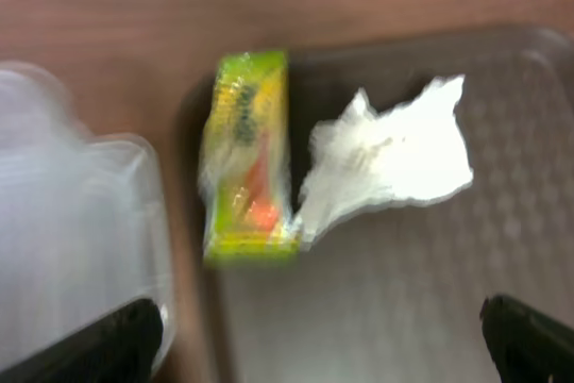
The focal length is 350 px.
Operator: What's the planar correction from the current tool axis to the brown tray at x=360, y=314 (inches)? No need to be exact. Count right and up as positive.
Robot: 1, -3
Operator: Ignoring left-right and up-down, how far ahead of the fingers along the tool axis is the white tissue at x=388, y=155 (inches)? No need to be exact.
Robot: 5
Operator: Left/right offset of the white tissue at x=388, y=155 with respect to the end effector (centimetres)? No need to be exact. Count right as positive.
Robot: 4
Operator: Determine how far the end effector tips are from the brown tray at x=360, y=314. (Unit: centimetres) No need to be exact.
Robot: 12
